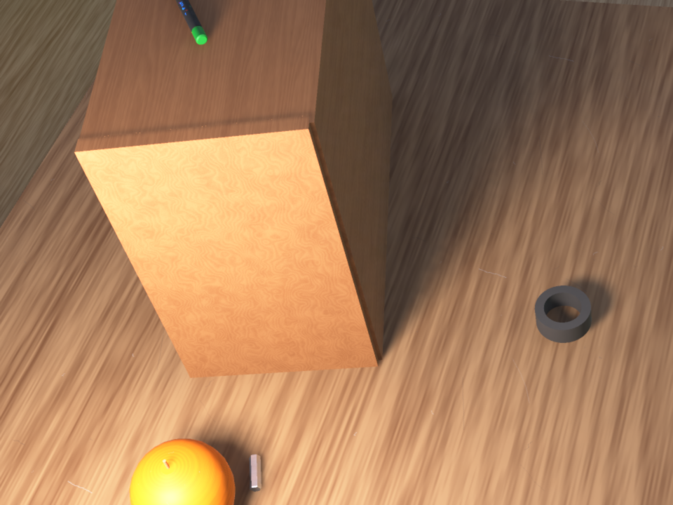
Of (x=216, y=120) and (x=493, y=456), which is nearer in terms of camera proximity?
(x=216, y=120)

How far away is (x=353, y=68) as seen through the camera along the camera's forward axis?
3.317ft

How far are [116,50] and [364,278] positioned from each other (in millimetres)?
269

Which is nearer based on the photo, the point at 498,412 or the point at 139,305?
the point at 498,412

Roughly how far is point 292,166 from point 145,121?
0.366ft

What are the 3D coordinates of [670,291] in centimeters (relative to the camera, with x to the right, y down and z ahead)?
(29.0, 3.4, 102.9)

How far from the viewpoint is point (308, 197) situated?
87.2 centimetres

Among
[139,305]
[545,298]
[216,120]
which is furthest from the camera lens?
[139,305]

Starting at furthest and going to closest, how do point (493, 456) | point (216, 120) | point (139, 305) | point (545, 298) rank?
point (139, 305) → point (545, 298) → point (493, 456) → point (216, 120)

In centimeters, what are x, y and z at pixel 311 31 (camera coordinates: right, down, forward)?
(-1.9, -16.4, 88.4)

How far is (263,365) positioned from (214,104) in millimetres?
283

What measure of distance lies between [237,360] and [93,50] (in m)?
1.572

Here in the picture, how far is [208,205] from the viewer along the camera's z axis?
88.5 centimetres

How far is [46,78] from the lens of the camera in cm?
244.0

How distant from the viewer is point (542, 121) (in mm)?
1188

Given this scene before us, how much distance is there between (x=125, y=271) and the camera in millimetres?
1167

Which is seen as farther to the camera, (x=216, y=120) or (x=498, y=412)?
(x=498, y=412)

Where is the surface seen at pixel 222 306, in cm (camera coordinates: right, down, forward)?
(-9.4, 4.5, 98.3)

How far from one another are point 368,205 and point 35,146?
142.6 cm

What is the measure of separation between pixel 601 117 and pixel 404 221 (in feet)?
0.743

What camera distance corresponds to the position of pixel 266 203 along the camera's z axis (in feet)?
2.885

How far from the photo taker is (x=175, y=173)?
86.0 cm

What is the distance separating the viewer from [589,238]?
1083mm
